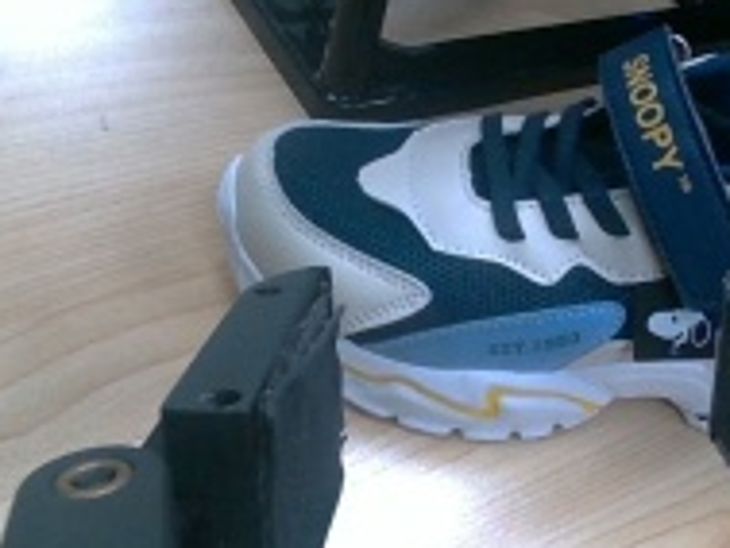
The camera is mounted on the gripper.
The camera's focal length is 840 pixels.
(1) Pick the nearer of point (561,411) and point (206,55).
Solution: point (561,411)
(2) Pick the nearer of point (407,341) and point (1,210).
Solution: point (407,341)
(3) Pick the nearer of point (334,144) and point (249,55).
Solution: point (334,144)
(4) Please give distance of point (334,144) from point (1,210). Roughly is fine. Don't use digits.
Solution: four inches
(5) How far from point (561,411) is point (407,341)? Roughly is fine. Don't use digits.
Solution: two inches
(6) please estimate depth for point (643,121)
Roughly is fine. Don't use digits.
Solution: eight inches
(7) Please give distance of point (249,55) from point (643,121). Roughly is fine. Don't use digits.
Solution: seven inches
